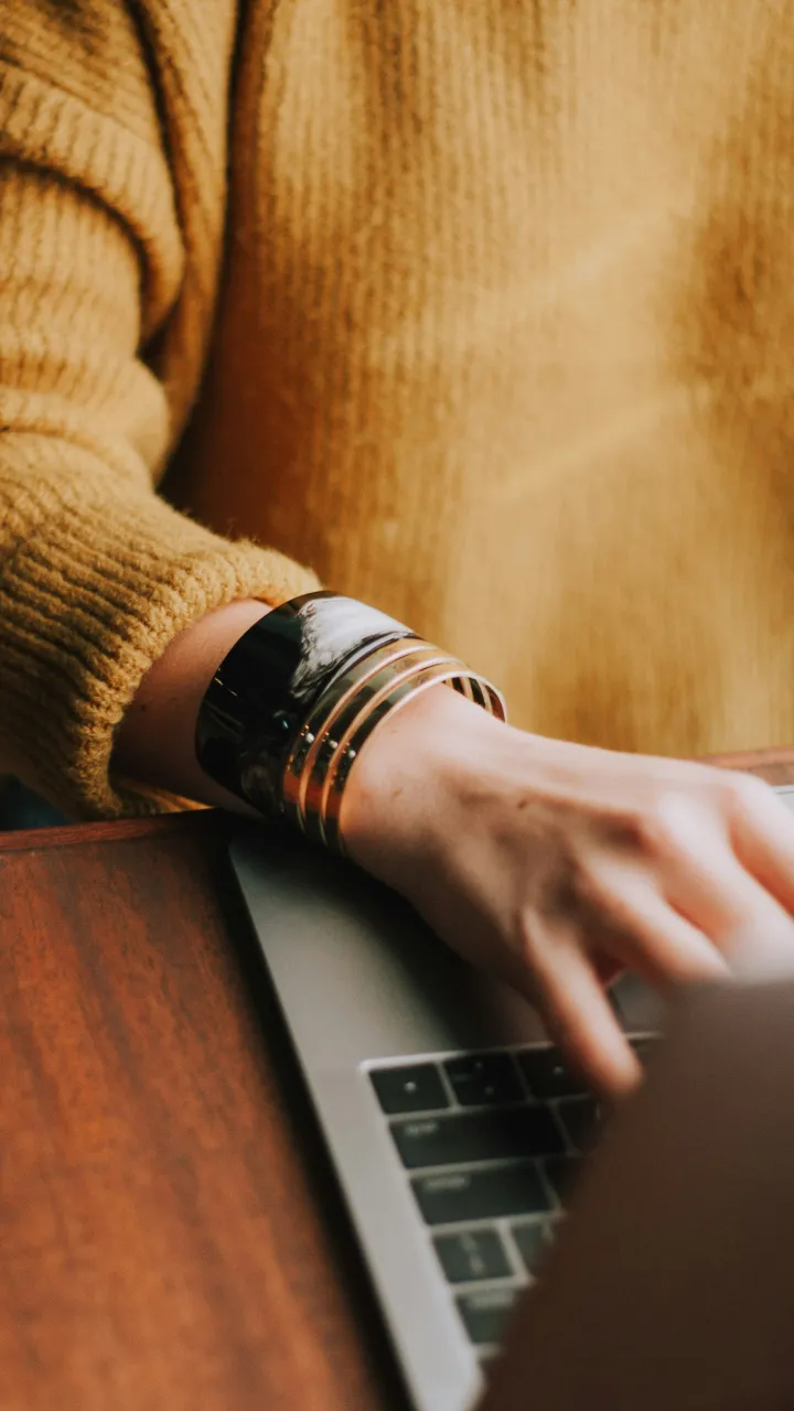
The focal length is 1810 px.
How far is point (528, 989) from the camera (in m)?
0.460
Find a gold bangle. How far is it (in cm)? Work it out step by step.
Pixel: (353, 723)
Opposite edges: (304, 830), (437, 650)
Span in the image = √((437 − 304)² + (830 − 650)²) = 224 px
Real span ≈ 6.3 cm
Depth = focal length × real span / span in the image = 1810 × 6.3 / 224 = 50.9 cm
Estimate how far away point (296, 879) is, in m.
0.500
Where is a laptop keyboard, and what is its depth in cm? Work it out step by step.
Pixel: (489, 1165)
Opposite edges: (483, 1358), (495, 1053)
Span in the image = √((495 − 483)² + (1358 − 1053)²) = 305 px
Real span ≈ 7.1 cm
Depth = focal length × real span / span in the image = 1810 × 7.1 / 305 = 42.1 cm
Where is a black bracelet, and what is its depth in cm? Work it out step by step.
Pixel: (280, 689)
Opposite edges: (215, 779), (347, 599)
Span in the image = √((347 − 215)² + (779 − 599)²) = 223 px
Real span ≈ 6.5 cm
Depth = focal length × real span / span in the image = 1810 × 6.5 / 223 = 52.8 cm
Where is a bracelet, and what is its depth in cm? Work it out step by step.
Pixel: (315, 706)
Opposite edges: (211, 776), (420, 638)
Span in the image = √((420 − 211)² + (776 − 638)²) = 250 px
Real span ≈ 7.2 cm
Depth = focal length × real span / span in the image = 1810 × 7.2 / 250 = 52.1 cm
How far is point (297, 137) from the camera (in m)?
0.669
